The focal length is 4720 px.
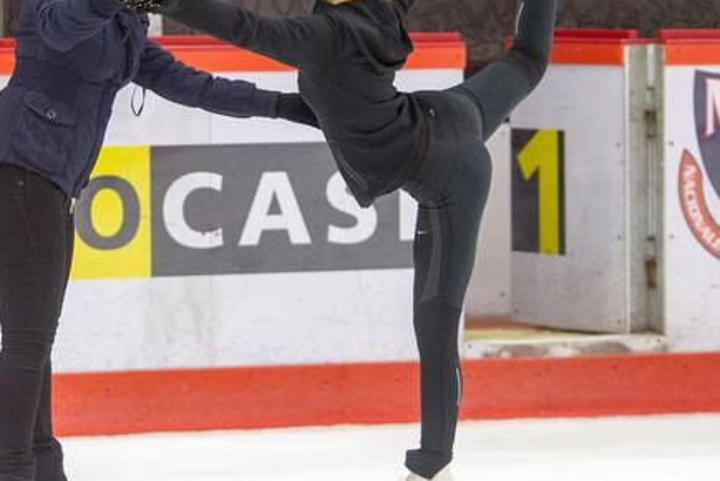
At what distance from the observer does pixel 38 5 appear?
29.7ft

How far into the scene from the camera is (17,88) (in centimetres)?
936

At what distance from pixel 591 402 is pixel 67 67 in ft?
15.1

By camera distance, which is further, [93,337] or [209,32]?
[93,337]

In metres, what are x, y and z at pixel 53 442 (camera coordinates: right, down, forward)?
(-0.65, 0.43, 9.99)

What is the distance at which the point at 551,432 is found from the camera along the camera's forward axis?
517 inches

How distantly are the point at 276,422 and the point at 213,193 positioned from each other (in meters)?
0.68

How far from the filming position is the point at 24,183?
367 inches

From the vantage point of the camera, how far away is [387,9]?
9.61m

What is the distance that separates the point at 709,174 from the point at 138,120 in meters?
1.85

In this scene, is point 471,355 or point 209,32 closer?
point 209,32

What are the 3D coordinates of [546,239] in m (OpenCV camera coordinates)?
(0.57, 0.00, 14.45)

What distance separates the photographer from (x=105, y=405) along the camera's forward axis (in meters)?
12.9

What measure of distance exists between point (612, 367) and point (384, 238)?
895 mm

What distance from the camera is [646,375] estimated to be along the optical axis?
1371cm

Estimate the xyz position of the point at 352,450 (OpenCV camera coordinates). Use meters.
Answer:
(-0.02, 0.56, 12.54)

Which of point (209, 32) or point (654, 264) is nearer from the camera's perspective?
point (209, 32)

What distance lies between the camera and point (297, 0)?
58.4ft

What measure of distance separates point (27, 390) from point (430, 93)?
1129 millimetres

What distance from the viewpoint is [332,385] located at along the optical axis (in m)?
13.2

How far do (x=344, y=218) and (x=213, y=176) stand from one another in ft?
1.36
